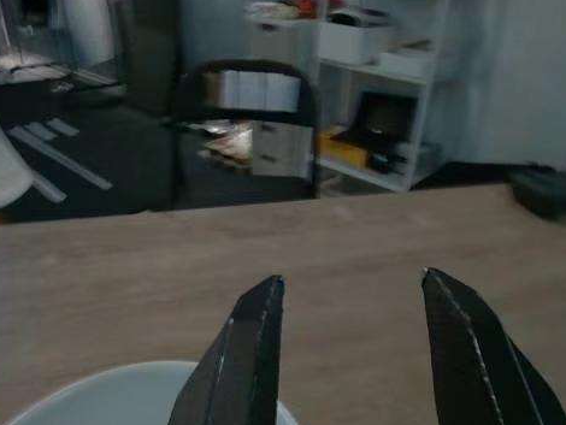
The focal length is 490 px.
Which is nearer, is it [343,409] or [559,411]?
[559,411]

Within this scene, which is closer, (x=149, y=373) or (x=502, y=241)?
(x=149, y=373)

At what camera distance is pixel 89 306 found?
381 millimetres

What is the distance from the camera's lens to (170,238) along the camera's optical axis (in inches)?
18.73

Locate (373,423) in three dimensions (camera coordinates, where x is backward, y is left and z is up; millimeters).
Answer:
(-284, -54, -125)

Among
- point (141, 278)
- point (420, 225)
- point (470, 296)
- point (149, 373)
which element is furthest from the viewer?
point (420, 225)

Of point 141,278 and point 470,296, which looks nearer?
point 470,296

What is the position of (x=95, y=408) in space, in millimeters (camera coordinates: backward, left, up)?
(-246, 93, -98)

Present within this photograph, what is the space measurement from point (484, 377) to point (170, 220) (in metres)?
0.461

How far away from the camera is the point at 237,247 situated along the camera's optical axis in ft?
1.525

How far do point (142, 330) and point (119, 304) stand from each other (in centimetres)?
4.0

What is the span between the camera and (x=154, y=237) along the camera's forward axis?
0.477 meters

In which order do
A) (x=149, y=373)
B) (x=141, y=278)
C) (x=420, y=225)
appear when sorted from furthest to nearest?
(x=420, y=225)
(x=141, y=278)
(x=149, y=373)

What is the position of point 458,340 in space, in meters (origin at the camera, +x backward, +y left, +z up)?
(-0.083, -0.030, -0.022)

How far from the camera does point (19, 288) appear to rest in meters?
0.401

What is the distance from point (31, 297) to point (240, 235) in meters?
0.186

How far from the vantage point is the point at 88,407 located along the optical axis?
245 millimetres

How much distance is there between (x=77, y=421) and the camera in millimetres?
242

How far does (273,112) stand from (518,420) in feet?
4.143

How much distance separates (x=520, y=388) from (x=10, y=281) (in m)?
0.426

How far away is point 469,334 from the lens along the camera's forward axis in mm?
79

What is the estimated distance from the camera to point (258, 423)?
0.070 m

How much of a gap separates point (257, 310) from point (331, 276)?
0.343 meters
